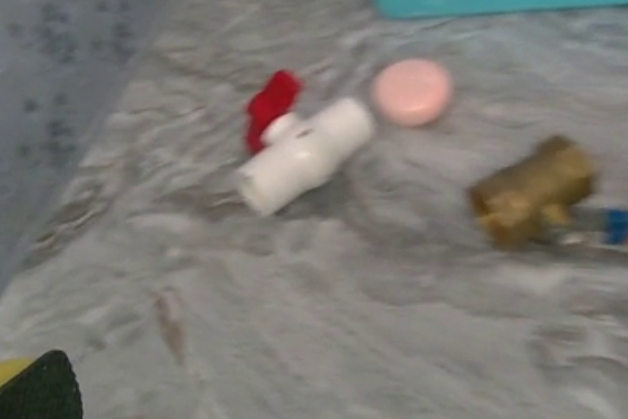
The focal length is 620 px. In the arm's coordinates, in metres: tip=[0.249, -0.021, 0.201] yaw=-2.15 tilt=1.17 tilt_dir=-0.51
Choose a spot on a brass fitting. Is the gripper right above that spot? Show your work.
Brass fitting: pixel (532, 189)
Where the gripper would land: below the image
Offset right in the image ≈ 0.052 m
Offset up in the image ≈ 0.154 m
Image right, in the arm's axes = (cos(yaw), sin(yaw)) = (cos(-2.15), sin(-2.15)) = (-0.547, -0.837)
Image up, in the arm's axes = (-sin(yaw), cos(yaw)) = (0.837, -0.547)
Move = offset right × image right + offset up × image up = 0.052 × (-0.547, -0.837) + 0.154 × (0.837, -0.547) = (0.100, -0.128) m
New position = tip + move = (0.249, -0.021) + (0.100, -0.128) = (0.349, -0.149) m
Distance to move = √(0.100² + (-0.128)²) = 0.162 m
Lined up (within 0.02 m)? 0.162 ≥ 0.02, so no
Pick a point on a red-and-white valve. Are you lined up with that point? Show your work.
Red-and-white valve: pixel (302, 145)
Where the gripper would land: below the image
Offset right in the image ≈ -0.064 m
Offset up in the image ≈ 0.195 m
Image right, in the arm's axes = (cos(yaw), sin(yaw)) = (cos(-2.15), sin(-2.15)) = (-0.547, -0.837)
Image up, in the arm's axes = (-sin(yaw), cos(yaw)) = (0.837, -0.547)
Move = offset right × image right + offset up × image up = -0.064 × (-0.547, -0.837) + 0.195 × (0.837, -0.547) = (0.198, -0.053) m
New position = tip + move = (0.249, -0.021) + (0.198, -0.053) = (0.447, -0.074) m
Distance to move = √(0.198² + (-0.053)²) = 0.205 m
Lined up (within 0.02 m)? 0.205 ≥ 0.02, so no
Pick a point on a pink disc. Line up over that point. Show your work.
Pink disc: pixel (411, 91)
Where the gripper would land: below the image
Offset right in the image ≈ -0.004 m
Offset up in the image ≈ 0.246 m
Image right, in the arm's axes = (cos(yaw), sin(yaw)) = (cos(-2.15), sin(-2.15)) = (-0.547, -0.837)
Image up, in the arm's axes = (-sin(yaw), cos(yaw)) = (0.837, -0.547)
Move = offset right × image right + offset up × image up = -0.004 × (-0.547, -0.837) + 0.246 × (0.837, -0.547) = (0.208, -0.131) m
New position = tip + move = (0.249, -0.021) + (0.208, -0.131) = (0.457, -0.152) m
Distance to move = √(0.208² + (-0.131)²) = 0.246 m
Lined up to begin with (within 0.02 m)? 0.246 ≥ 0.02, so no
